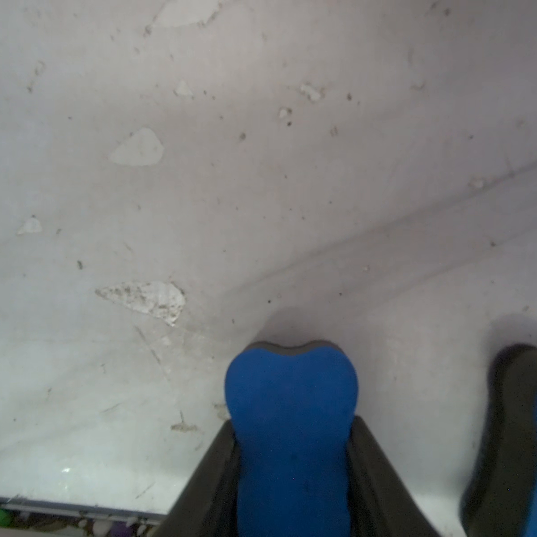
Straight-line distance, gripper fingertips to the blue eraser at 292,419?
1.6cm
